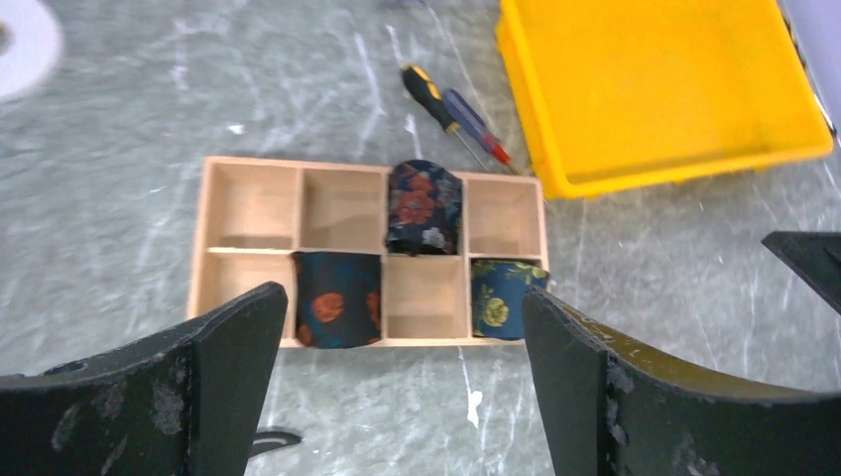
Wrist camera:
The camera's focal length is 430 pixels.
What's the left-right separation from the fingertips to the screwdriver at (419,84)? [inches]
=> 0.1 in to the right
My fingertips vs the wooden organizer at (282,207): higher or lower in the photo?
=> lower
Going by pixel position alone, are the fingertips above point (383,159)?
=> no
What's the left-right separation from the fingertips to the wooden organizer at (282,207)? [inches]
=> 5.1 in to the left
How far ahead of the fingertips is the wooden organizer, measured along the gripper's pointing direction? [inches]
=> 8.1 in
